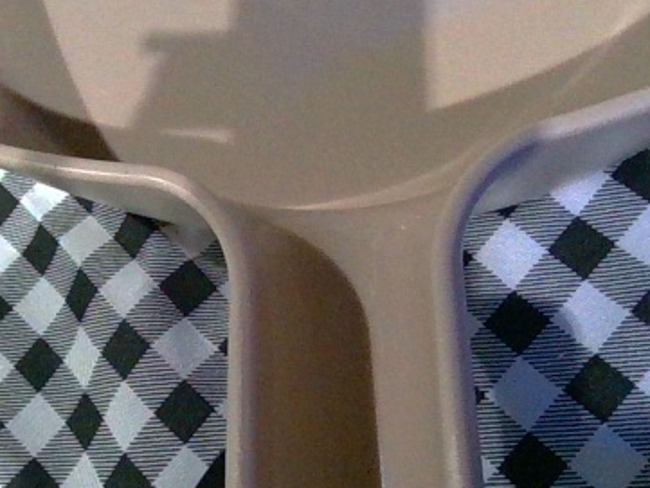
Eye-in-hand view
Prompt: How far is pixel (598, 189) from me, looking through this camera (centimetres)? No need to be exact. Return JSON.
Response: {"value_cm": 16}

Prompt: From the camera, how far is the dustpan handle at (352, 420) (centimetres)? No need to be exact. Return JSON.
Response: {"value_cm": 9}

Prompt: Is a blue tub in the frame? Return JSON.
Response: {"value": false}

